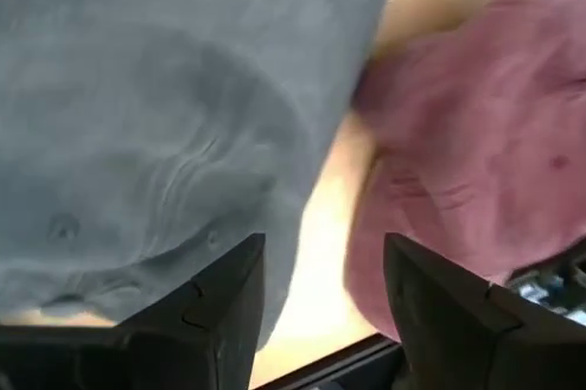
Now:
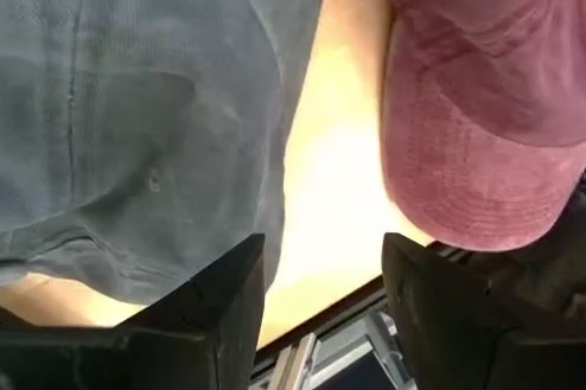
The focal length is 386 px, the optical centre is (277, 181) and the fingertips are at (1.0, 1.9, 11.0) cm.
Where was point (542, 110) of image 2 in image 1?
[467, 250]
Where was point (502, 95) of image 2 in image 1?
[442, 234]
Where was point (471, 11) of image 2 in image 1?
[431, 179]
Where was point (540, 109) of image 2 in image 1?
[465, 248]
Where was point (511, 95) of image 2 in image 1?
[448, 236]
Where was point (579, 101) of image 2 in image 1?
[493, 249]
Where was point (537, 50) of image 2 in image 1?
[470, 210]
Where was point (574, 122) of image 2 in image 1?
[487, 262]
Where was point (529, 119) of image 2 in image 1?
[458, 253]
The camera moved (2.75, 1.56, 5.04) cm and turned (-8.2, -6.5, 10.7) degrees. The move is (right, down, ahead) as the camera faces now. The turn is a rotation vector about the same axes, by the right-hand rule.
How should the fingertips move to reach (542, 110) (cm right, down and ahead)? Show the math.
Match in image 1: (467, 250)
Lens distortion: small
Corrected for the turn = (467, 250) rotated by (8.2, 6.5, -10.7) degrees = (528, 154)
Shift in y = 154 - 110 = 44 px
Pixels from centre = 154 - 181 = -27 px
Depth = (focal length * move down - pixels from centre * move ahead) / shift = (386 * 1.56 - (-27) * 5.04) / 44 = (602.16 - (-136.08)) / 44 = 738.24 / 44 = 16.8 cm
Right of the camera: about 11.7 cm
Down from the camera: about -3.1 cm
Offset = (right, down, depth) - fingertips = (11.7, -3.1, 16.8) - (1.0, 1.9, 11.0) = (10.7, -5.0, 5.8) cm
Would the fingertips close on that exact spot? no
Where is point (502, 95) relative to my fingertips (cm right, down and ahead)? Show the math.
Match in image 1: (442, 234)
Lens distortion: small
Corrected for the turn = (442, 234) rotated by (8.2, 6.5, -10.7) degrees = (498, 143)
Shift in y = 143 - 95 = 48 px
Pixels from centre = 143 - 181 = -38 px
Depth = (focal length * move down - pixels from centre * move ahead) / shift = (386 * 1.56 - (-38) * 5.04) / 48 = (602.16 - (-191.52)) / 48 = 793.68 / 48 = 16.5 cm
Right of the camera = (x - centre x) * depth / focal length = (502 - 277) * 16.5 / 386 = 9.6 cm
Down from the camera = (y - centre y) * depth / focal length = (95 - 181) * 16.5 / 386 = -3.7 cm
Offset = (right, down, depth) - fingertips = (9.6, -3.7, 16.5) - (1.0, 1.9, 11.0) = (8.6, -5.6, 5.5) cm
Would the fingertips close on that exact spot? no
